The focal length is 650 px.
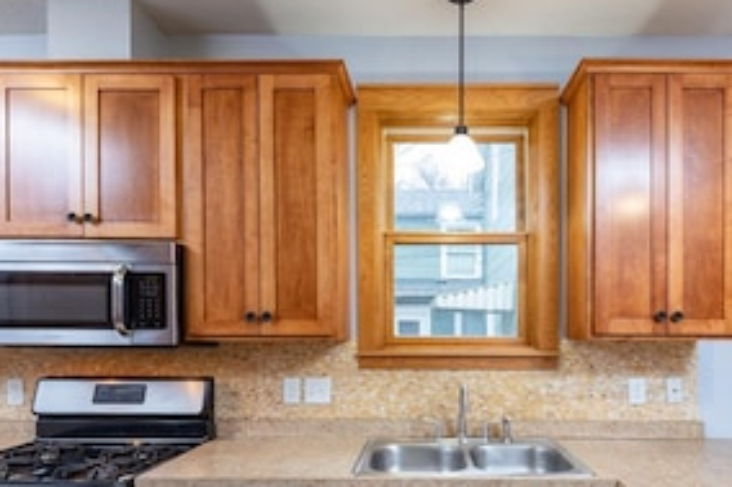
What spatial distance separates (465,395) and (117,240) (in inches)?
58.4

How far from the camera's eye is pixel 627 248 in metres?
2.41

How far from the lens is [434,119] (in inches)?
115

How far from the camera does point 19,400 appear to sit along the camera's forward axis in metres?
2.87

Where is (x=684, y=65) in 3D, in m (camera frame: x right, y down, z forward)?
(1.19, -0.63, 2.47)

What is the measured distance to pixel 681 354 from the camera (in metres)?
2.68

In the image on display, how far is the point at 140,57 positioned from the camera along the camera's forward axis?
2757 mm

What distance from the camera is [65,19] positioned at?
276 cm

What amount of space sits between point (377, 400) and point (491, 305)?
0.66 m

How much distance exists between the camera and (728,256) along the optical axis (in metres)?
2.37

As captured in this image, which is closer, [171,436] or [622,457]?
[622,457]

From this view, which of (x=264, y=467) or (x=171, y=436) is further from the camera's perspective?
(x=171, y=436)

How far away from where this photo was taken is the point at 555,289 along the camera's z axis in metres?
2.73

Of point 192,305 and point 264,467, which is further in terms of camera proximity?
point 192,305

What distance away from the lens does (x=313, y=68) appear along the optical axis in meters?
2.56

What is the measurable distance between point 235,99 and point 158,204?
49 cm

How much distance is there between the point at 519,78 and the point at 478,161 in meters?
0.75

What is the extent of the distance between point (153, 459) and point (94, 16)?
171 cm

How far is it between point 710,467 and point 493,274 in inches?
47.4

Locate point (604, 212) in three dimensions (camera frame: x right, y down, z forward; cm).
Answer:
(90, -10, 244)

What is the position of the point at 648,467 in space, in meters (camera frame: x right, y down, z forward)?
(0.95, 0.76, 2.06)
